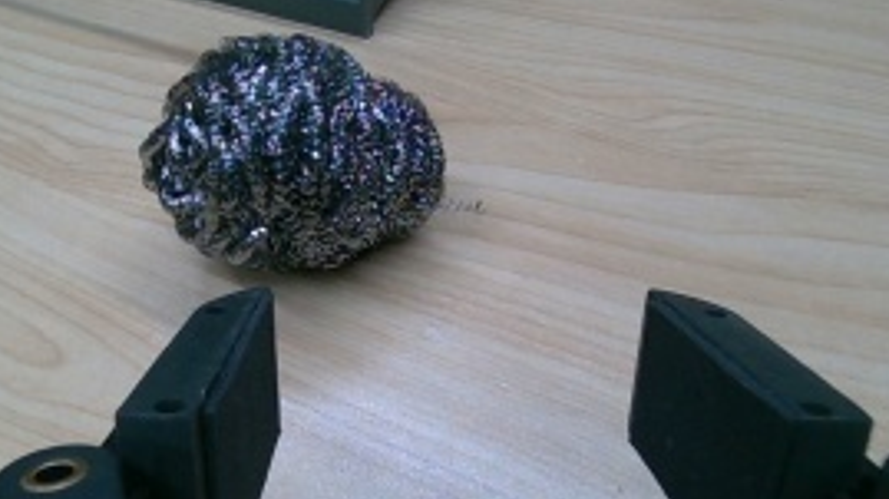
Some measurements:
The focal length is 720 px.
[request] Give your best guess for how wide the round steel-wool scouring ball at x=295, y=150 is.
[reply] 6.9 centimetres wide.
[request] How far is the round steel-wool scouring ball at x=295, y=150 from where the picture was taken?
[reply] The camera is 15.5 centimetres from the round steel-wool scouring ball at x=295, y=150.
